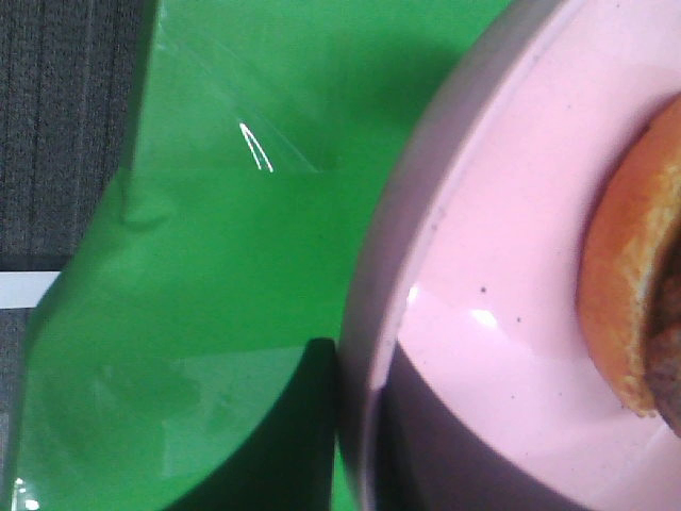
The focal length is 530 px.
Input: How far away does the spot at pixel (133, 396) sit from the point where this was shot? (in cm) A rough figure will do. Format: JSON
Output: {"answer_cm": 20}
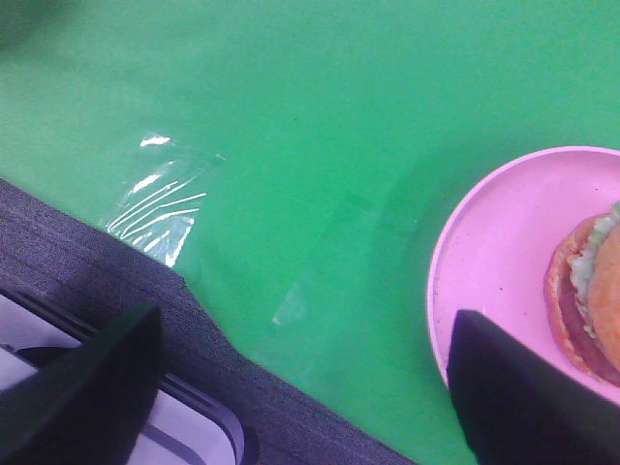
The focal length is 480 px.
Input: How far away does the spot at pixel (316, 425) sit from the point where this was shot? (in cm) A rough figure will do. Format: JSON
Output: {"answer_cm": 108}
